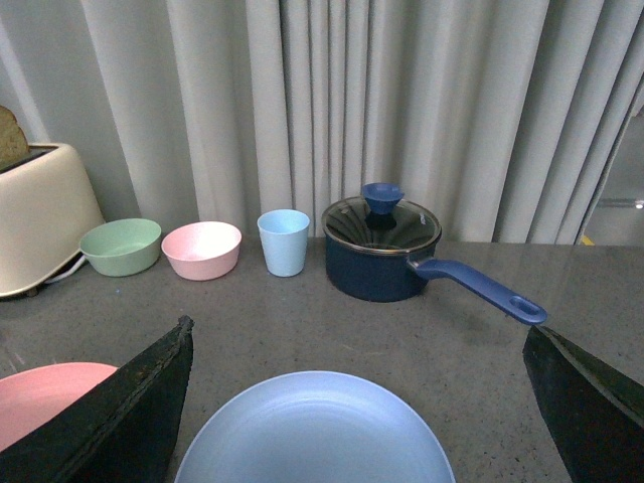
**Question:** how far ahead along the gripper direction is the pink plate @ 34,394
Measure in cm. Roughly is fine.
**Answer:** 19 centimeters

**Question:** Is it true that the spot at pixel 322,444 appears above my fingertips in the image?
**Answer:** no

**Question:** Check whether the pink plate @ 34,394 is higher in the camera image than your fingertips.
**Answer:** no

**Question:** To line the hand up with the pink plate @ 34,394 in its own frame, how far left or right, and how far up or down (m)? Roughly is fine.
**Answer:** 0.29 meters left, then 0.25 meters down

